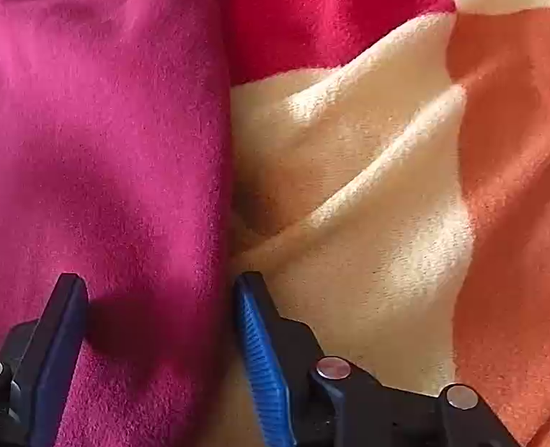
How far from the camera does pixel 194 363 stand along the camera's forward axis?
0.378ft

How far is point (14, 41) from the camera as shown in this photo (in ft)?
0.653

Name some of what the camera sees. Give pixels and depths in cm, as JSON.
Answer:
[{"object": "blanket", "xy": [484, 119], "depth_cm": 14.7}]

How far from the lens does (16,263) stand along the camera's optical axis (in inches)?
5.90

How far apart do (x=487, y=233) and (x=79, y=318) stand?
4.88 inches

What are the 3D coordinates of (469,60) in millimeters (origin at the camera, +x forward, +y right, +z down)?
(154, 79, -59)

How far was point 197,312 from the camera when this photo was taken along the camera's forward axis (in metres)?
0.117

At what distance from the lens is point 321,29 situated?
163 mm

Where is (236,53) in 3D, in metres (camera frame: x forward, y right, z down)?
(0.172, -0.014, -0.069)

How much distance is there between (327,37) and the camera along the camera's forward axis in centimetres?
16.0

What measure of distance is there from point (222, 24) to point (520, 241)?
0.143m

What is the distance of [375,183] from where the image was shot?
0.143 metres

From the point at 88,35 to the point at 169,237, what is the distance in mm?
118

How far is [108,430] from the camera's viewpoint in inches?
4.20

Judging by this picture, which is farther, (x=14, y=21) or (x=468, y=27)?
(x=14, y=21)

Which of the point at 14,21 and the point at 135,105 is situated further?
the point at 14,21

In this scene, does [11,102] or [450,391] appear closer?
[450,391]

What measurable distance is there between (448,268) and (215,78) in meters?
0.102
